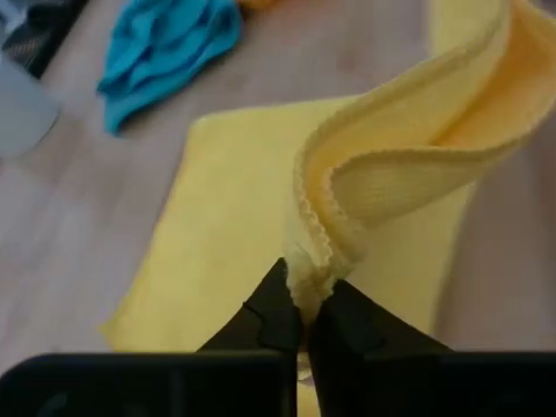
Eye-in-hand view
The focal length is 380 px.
Which of these two is further from the camera: the spot at <206, 329>, the spot at <87, 170>? -> spot at <87, 170>
How far is the spot at <87, 170> away from the spot at <219, 254>, in millimeters? Digits only. -> 199
At what distance from the camera does the spot at <219, 254> appear, in millimeters? Digits only. -> 232
I want to know how far the spot at <217, 257> is from the camera. Answer in millimeters. Digits only. -> 231
At what distance from the camera does the spot at <298, 282> appear, in millimeters? Digits only. -> 88
